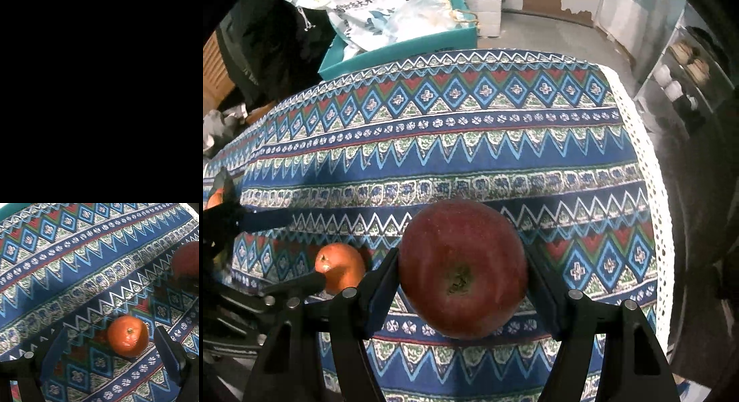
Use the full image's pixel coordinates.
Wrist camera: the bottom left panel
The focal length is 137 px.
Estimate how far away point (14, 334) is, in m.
0.14
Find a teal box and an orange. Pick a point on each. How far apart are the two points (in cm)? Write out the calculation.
Teal box: at (17, 204), depth ≈ 24.0 cm
Orange: at (128, 336), depth ≈ 12.8 cm
Difference across the image ≈ 36.8 cm
Depth difference = 24.0 - 12.8 = 11.2 cm
Total distance = √(difference across the image² + depth difference²) = √(36.8² + 11.2²) = 38.5 cm
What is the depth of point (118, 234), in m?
0.22
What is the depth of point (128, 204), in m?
0.25
